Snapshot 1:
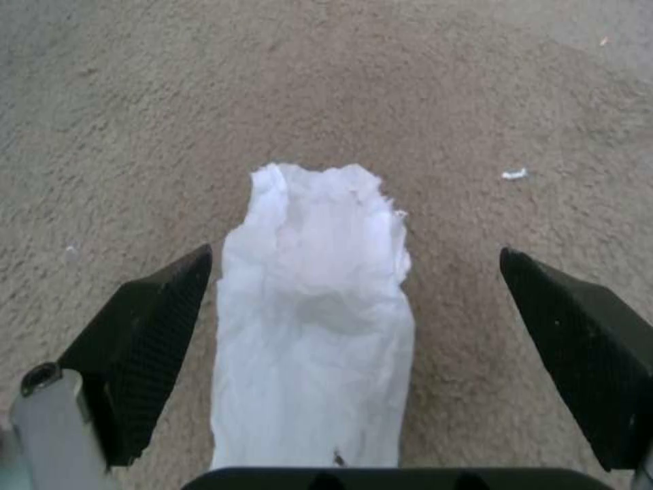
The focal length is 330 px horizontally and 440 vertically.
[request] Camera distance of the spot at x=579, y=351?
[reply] 8.2 centimeters.
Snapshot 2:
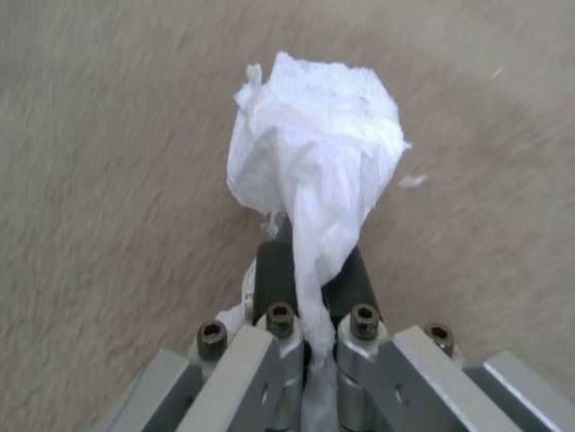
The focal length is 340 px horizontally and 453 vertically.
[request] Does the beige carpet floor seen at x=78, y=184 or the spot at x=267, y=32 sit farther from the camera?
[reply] The spot at x=267, y=32.
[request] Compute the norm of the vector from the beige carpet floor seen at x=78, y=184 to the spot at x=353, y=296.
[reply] 14.3 centimeters.
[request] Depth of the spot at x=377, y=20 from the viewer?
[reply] 25.2 centimeters.
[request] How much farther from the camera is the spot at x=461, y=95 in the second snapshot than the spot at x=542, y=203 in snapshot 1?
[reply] 5.5 centimeters.
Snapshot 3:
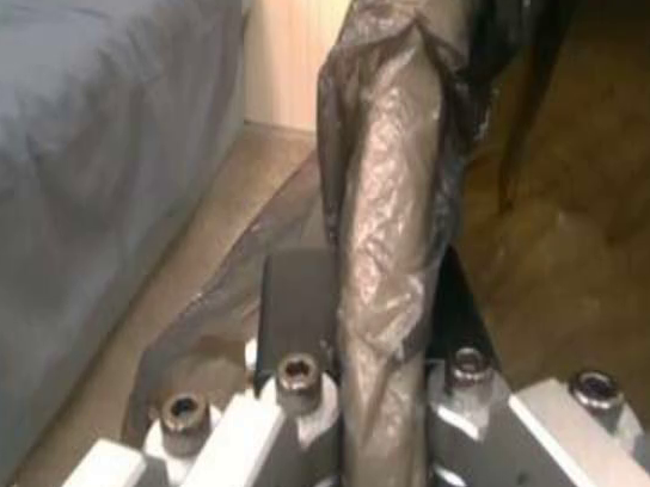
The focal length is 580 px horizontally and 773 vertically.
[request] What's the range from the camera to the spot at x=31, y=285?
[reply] 48.4 centimeters.
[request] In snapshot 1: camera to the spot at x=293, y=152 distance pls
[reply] 18.6 centimeters.
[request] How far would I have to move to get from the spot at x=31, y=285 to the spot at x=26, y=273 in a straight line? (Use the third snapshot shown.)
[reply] 0.9 centimeters.
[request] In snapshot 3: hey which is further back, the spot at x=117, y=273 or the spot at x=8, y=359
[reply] The spot at x=117, y=273.
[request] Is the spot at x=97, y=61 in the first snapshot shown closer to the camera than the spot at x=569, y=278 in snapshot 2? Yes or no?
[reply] No.
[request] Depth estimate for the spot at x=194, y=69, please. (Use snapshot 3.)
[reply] 74.0 centimeters.
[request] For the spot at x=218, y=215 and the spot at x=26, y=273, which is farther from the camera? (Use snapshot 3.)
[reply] The spot at x=218, y=215.
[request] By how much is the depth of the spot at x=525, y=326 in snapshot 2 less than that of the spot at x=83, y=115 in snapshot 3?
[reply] 38.3 centimeters.
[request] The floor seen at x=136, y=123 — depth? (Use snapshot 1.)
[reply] 19.6 centimeters.
